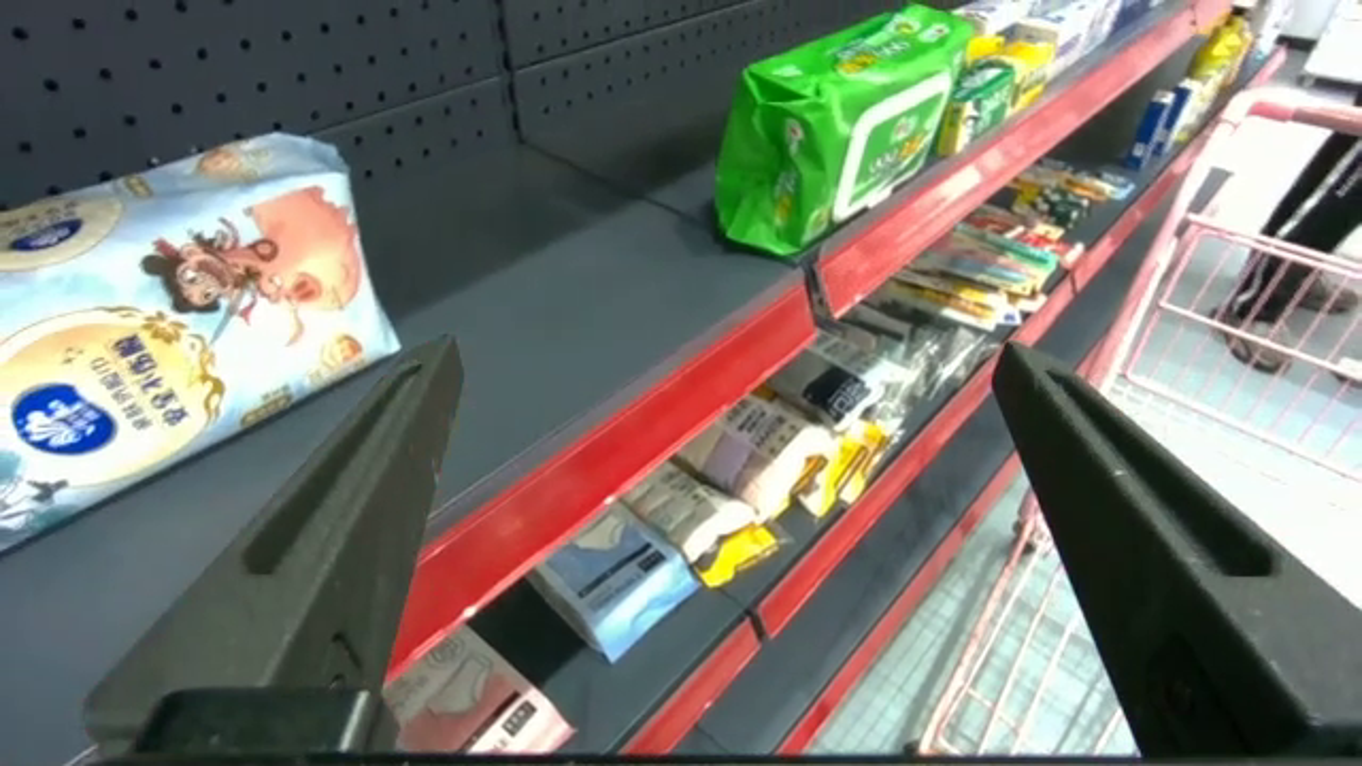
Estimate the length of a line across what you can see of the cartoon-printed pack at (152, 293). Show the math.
Real size ≈ 12.1 cm
Endpoints: (119, 180), (199, 447)
Apparent size = √((199 − 119)² + (447 − 180)²) = 279 px
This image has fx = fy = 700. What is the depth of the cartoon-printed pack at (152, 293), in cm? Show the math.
Distance from the camera = focal length × real size / apparent size = 700 × 12.1 / 279 = 30.4 cm
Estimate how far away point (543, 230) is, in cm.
47.6
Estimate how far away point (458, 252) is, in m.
0.46
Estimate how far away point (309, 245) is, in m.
0.31
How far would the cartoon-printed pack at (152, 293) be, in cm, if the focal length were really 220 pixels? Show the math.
Distance from the camera = focal length × real size / apparent size = 220 × 12.1 / 279 = 9.5 cm
